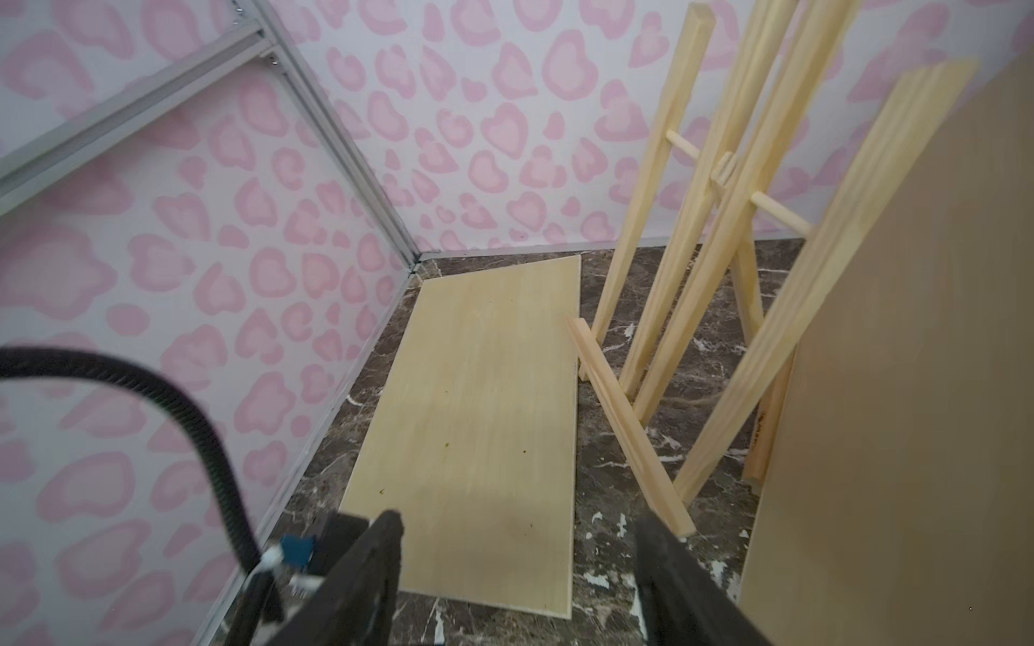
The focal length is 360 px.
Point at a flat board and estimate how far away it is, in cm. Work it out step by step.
Pixel: (481, 413)
Opposite edges: (455, 600), (462, 273)
Size in pixels = √((462 - 455)² + (600 - 273)²) = 327 px
True size ≈ 45.1 cm
Distance = focal length · true size / size in pixels = 360 · 45.1 / 327 = 49.7 cm
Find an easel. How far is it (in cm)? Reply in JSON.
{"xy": [688, 224], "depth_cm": 24.3}
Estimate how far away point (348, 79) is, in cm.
54.8
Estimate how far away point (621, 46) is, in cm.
42.5
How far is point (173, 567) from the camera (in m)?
0.452
